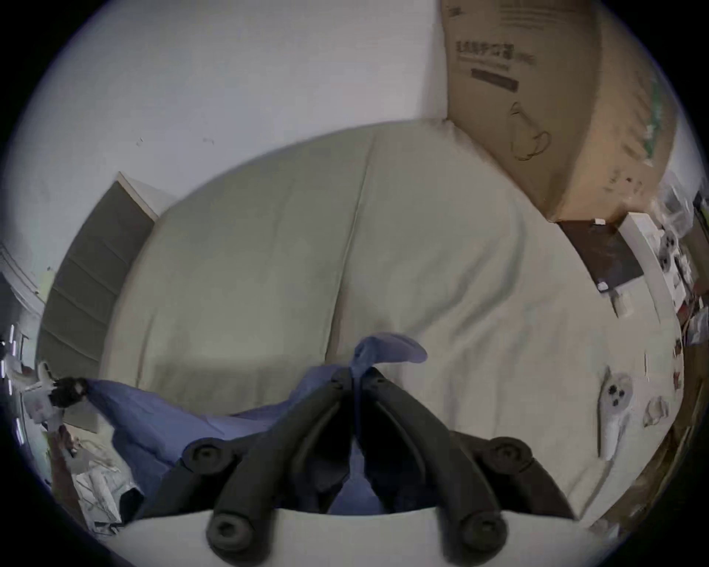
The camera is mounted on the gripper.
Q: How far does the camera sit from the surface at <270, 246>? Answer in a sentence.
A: The surface at <270, 246> is at a depth of 14.6 in.
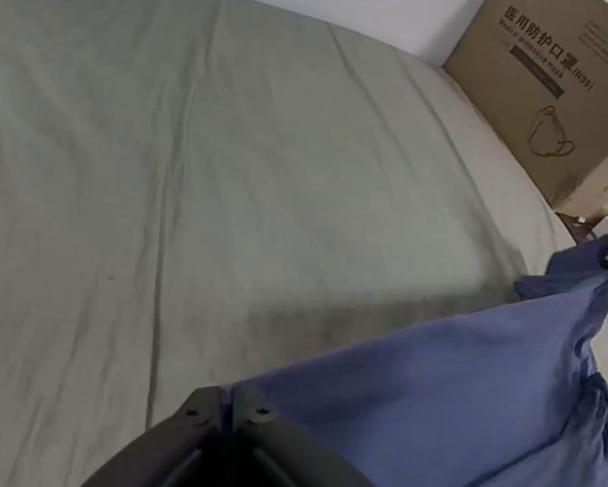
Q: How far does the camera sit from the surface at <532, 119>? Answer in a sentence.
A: The surface at <532, 119> is at a depth of 34.5 in.
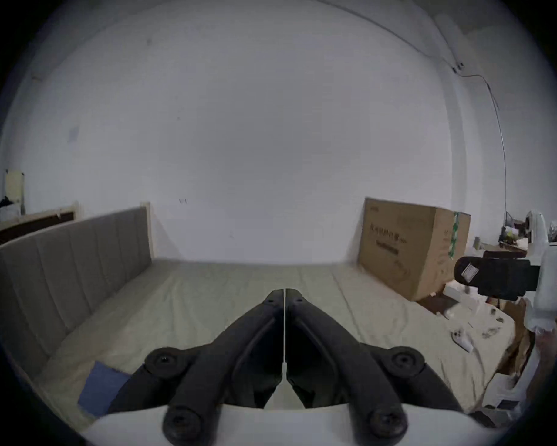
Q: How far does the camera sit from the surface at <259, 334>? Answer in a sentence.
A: The surface at <259, 334> is at a depth of 2.6 in.
